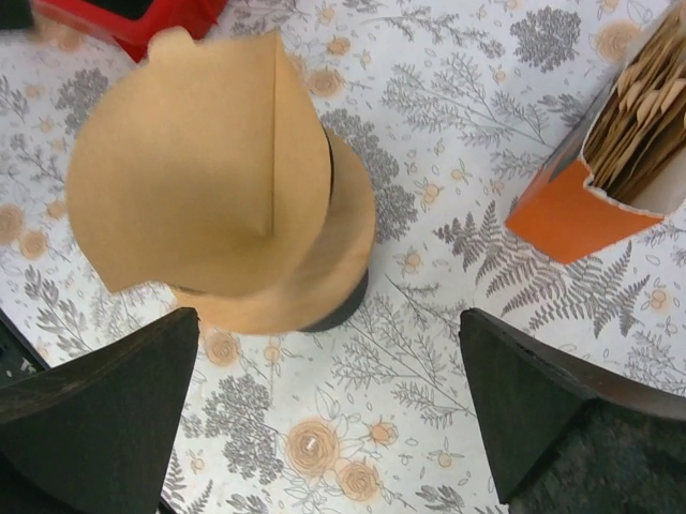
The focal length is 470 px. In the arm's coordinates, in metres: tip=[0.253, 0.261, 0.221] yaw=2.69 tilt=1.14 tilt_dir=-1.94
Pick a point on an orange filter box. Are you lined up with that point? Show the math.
Orange filter box: at (612, 162)
Spot straight below the gripper: (379, 356)
Offset right in the picture: about 0.150 m
Offset up in the picture: about 0.108 m
Picture right, in the arm's axes = (cos(yaw), sin(yaw)) = (cos(2.69), sin(2.69)) = (-0.900, 0.436)
Picture up, in the arm's axes = (-sin(yaw), cos(yaw)) = (-0.436, -0.900)
Move = offset right * picture right + offset up * picture up = 0.150 * (-0.900, 0.436) + 0.108 * (-0.436, -0.900) = (-0.182, -0.032) m
Goal = tip + move = (0.253, 0.261) + (-0.182, -0.032) = (0.071, 0.229) m
Length of the move = sqrt((-0.182)^2 + (-0.032)^2) = 0.185 m
Lined up (within 0.02 m)? 0.185 >= 0.02, so no
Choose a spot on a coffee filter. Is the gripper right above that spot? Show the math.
Coffee filter: at (194, 176)
Spot straight below the gripper: (379, 356)
Offset right in the picture: about -0.064 m
Offset up in the picture: about 0.068 m
Picture right, in the arm's axes = (cos(yaw), sin(yaw)) = (cos(2.69), sin(2.69)) = (-0.900, 0.436)
Picture up, in the arm's axes = (-sin(yaw), cos(yaw)) = (-0.436, -0.900)
Move = offset right * picture right + offset up * picture up = -0.064 * (-0.900, 0.436) + 0.068 * (-0.436, -0.900) = (0.028, -0.089) m
Goal = tip + move = (0.253, 0.261) + (0.028, -0.089) = (0.281, 0.172) m
Length of the move = sqrt(0.028^2 + (-0.089)^2) = 0.093 m
Lined up (within 0.02 m)? 0.093 >= 0.02, so no
